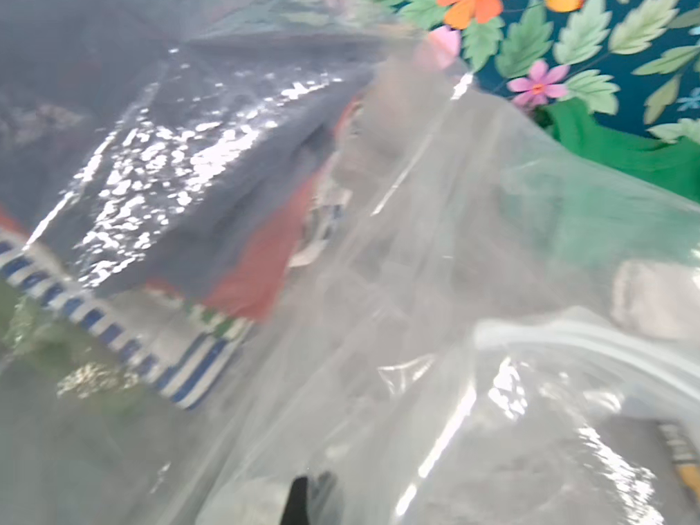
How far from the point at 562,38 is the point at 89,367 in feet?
1.551

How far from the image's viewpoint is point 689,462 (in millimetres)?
325

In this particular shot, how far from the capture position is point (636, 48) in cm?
45.7

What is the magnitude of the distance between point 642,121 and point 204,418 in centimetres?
54.8

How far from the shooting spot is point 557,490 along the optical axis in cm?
27.6

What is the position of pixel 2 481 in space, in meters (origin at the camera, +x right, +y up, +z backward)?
(-0.134, -0.078, -0.177)

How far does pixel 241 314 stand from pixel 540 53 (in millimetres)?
404

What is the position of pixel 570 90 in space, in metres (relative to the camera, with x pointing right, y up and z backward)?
(0.233, 0.173, -0.493)

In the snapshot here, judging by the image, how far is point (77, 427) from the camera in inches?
7.66

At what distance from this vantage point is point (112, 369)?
20.9cm

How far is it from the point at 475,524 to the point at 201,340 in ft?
0.537

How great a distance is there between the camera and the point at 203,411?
0.217 metres

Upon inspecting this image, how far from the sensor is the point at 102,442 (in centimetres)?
19.6

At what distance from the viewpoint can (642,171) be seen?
47.8 centimetres

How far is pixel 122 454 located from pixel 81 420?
22 mm

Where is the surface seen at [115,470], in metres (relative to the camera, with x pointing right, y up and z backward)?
(-0.098, -0.080, -0.194)

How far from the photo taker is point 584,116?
434 millimetres
